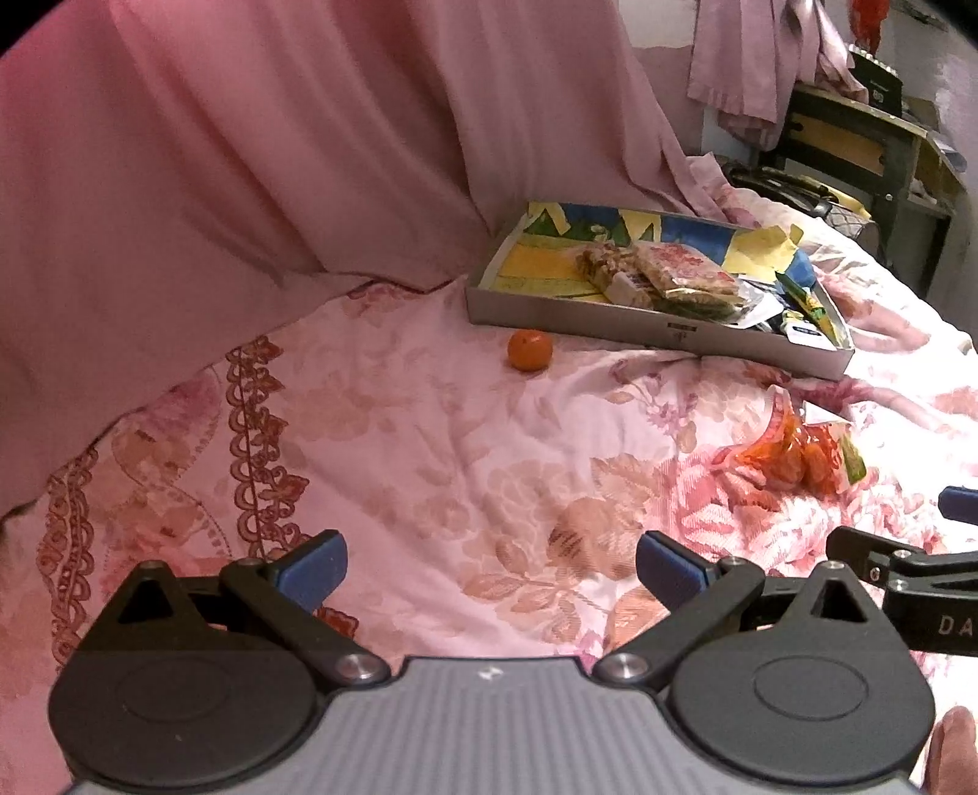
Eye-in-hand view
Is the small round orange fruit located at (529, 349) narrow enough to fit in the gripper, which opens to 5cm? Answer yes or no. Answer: yes
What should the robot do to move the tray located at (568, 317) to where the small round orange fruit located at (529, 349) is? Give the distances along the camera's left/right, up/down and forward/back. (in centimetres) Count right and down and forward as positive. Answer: [-3.5, 3.2, -3.1]
